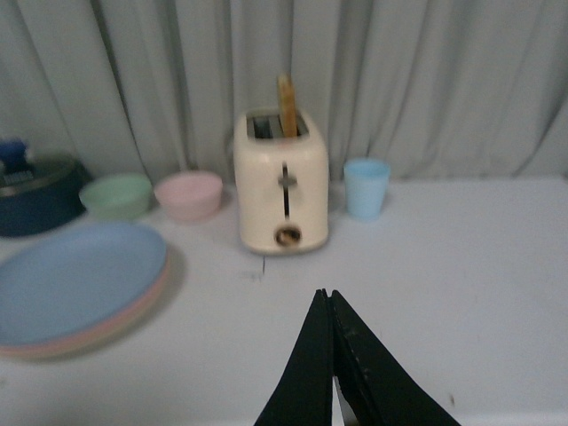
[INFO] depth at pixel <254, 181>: 461 mm
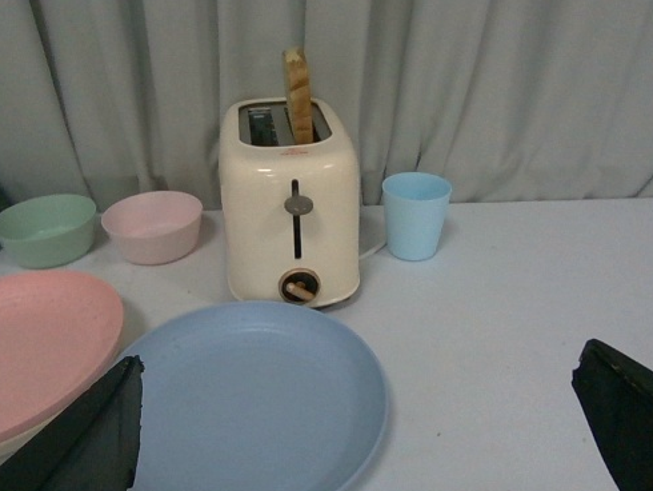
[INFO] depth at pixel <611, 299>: 566 mm
